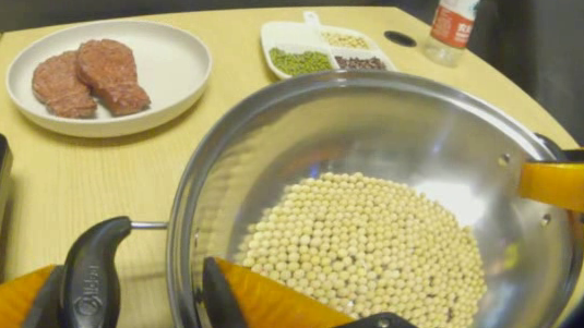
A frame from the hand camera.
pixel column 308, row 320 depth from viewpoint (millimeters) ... 109
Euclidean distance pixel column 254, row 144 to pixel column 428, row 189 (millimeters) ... 165
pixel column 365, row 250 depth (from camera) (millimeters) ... 229
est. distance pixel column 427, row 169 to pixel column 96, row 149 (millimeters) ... 278
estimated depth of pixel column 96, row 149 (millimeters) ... 253
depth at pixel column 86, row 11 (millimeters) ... 418
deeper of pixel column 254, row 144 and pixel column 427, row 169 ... pixel column 427, row 169
